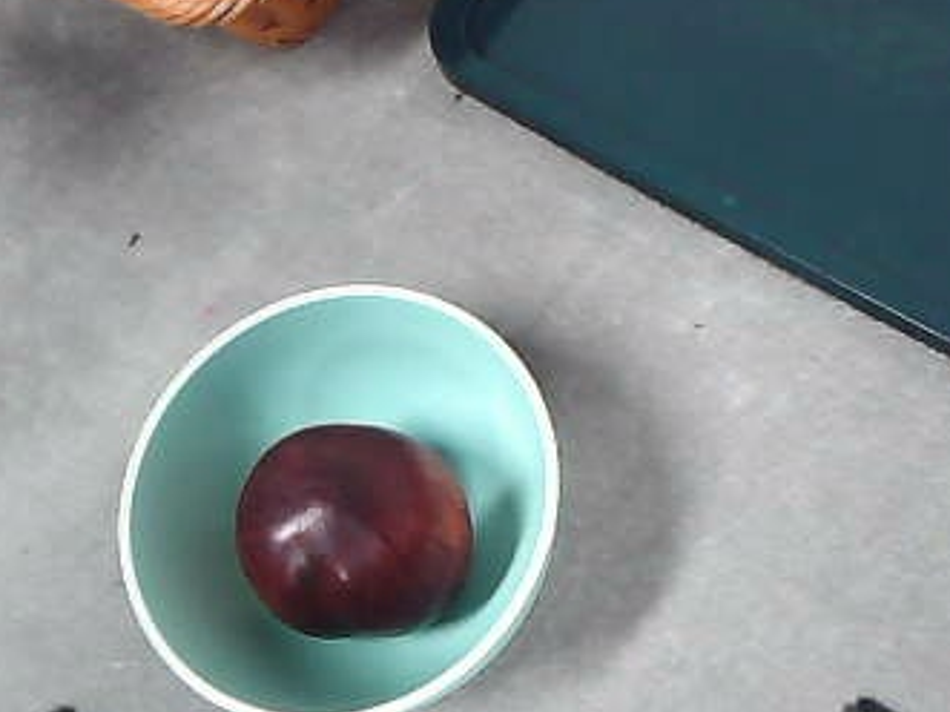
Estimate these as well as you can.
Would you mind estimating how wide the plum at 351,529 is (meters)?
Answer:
I'd estimate 0.064 m.
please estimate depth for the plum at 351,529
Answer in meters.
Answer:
The camera is 0.327 m from the plum at 351,529.
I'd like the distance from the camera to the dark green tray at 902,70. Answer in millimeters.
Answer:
Roughly 391 mm from the viewpoint.
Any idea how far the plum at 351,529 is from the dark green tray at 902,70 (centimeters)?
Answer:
Looks like 21.9 cm.
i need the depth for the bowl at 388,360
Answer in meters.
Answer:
0.376 m.
